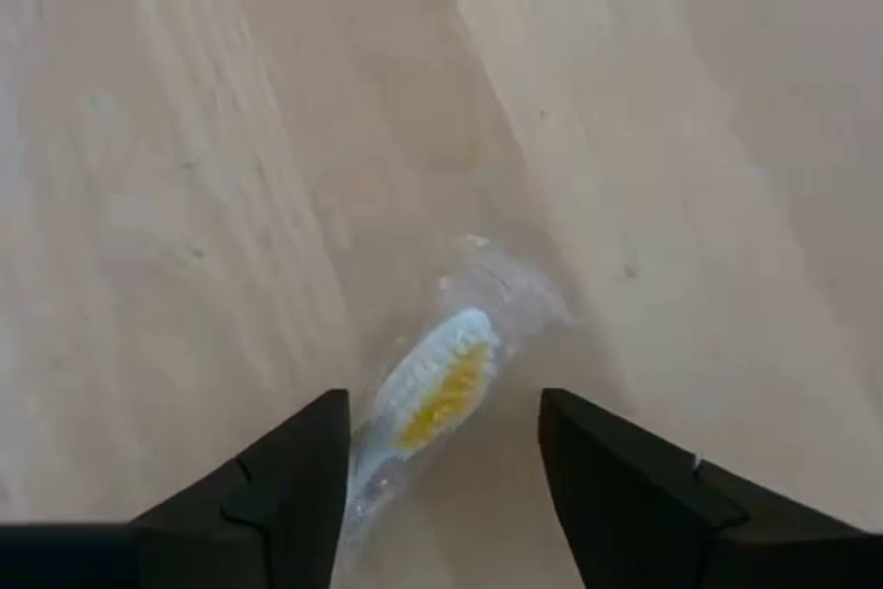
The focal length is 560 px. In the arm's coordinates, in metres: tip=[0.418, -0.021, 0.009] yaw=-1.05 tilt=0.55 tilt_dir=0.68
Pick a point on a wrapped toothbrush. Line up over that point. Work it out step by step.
Wrapped toothbrush: pixel (386, 466)
Spot straight below the gripper: (443, 407)
Gap right in the image: about -0.011 m
Gap up in the image: about -0.012 m
Image right, in the arm's axes = (cos(yaw), sin(yaw)) = (cos(-1.05), sin(-1.05)) = (0.498, -0.867)
Image up, in the arm's axes = (-sin(yaw), cos(yaw)) = (0.867, 0.498)
Move = gap right * image right + gap up * image up = -0.011 * (0.498, -0.867) + (-0.012) * (0.867, 0.498) = (-0.016, 0.004) m
New position = tip + move = (0.418, -0.021) + (-0.016, 0.004) = (0.402, -0.017) m
Length of the move = sqrt((-0.016)^2 + 0.004^2) = 0.016 m
Lined up already (within 0.02 m)? 0.016 < 0.02, so yes
